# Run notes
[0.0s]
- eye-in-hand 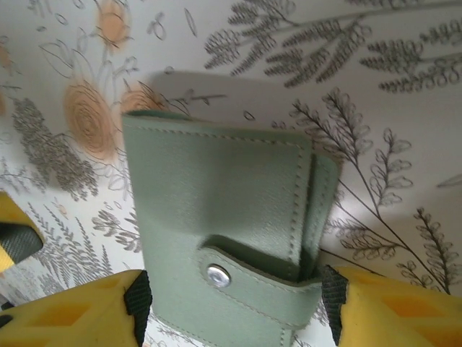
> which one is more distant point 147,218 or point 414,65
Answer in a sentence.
Point 147,218, it's more distant.
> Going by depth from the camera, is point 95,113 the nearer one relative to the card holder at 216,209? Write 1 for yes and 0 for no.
0
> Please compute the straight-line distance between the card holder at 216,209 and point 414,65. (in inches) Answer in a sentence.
My estimate is 2.7 inches.
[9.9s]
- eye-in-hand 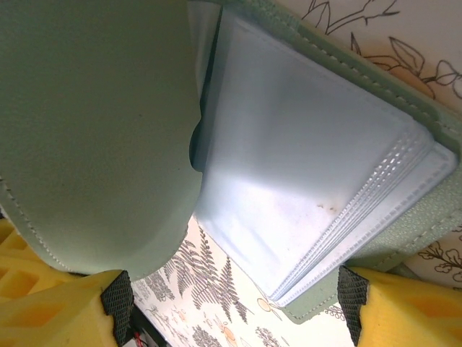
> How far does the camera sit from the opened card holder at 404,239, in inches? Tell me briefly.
Close to 3.0 inches.
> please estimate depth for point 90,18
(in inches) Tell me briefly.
2.5 inches or so.
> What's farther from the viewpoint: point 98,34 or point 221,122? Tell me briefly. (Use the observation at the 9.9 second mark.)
Looks like point 221,122.
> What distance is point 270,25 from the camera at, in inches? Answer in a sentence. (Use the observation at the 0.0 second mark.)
It's 3.1 inches away.
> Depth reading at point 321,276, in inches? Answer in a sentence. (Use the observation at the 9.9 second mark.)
I'd say 4.0 inches.
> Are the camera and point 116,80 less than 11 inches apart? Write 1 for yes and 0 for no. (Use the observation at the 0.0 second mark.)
1
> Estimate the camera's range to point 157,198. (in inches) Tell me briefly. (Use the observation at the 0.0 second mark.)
Roughly 4.3 inches from the viewpoint.
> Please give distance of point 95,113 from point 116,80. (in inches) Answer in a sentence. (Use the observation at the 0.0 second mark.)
That's roughly 1.0 inches.
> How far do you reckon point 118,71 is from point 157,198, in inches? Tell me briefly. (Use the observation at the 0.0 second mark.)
Roughly 2.2 inches.
